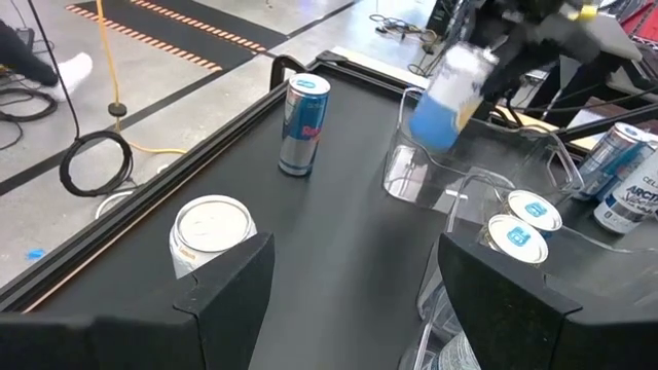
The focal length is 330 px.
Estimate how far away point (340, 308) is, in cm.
35.7
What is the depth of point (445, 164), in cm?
47.9
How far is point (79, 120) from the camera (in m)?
1.76
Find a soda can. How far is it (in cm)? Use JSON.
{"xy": [306, 96], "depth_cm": 41.0}
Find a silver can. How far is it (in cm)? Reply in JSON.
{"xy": [526, 206], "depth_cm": 31.7}
